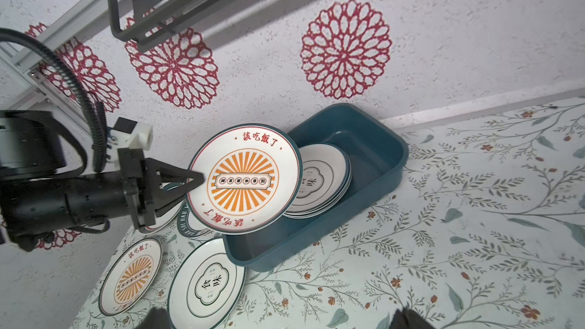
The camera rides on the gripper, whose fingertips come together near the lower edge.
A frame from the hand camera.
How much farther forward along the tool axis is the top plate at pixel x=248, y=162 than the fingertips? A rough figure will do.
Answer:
about 29 cm
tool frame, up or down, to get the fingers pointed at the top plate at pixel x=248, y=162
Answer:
down
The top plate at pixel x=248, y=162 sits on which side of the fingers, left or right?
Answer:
left
